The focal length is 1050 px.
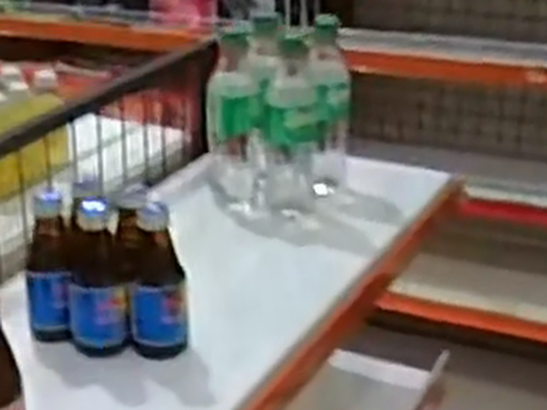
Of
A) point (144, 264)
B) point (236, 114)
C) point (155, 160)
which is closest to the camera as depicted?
point (144, 264)

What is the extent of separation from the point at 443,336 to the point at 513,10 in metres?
0.716

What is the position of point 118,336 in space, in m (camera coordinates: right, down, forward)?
(-0.135, 0.115, 0.913)

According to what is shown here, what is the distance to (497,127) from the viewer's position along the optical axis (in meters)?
2.379

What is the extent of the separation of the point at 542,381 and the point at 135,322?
162.9 centimetres

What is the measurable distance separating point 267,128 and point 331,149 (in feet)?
0.344

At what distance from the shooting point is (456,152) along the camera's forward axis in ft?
8.169

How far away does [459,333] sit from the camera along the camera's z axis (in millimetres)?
2359

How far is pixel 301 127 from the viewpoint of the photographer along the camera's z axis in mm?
1150

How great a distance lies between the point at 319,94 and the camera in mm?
1192

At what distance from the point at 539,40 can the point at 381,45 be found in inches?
14.72

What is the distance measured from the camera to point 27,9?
8.554ft

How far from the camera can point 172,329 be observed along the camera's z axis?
90.9 cm

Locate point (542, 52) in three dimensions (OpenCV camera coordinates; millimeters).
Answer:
(527, -301, 2141)

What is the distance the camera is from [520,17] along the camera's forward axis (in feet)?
7.358

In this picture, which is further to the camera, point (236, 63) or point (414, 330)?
point (414, 330)

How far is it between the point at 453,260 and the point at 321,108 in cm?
145.7

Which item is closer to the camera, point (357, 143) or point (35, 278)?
point (35, 278)

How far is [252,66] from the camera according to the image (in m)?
1.214

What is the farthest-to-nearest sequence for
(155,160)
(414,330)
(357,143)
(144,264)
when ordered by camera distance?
(357,143), (414,330), (155,160), (144,264)

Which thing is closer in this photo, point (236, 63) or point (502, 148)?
point (236, 63)

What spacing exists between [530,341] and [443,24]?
70.9cm

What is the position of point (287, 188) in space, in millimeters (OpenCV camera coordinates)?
(15, -18, 1186)
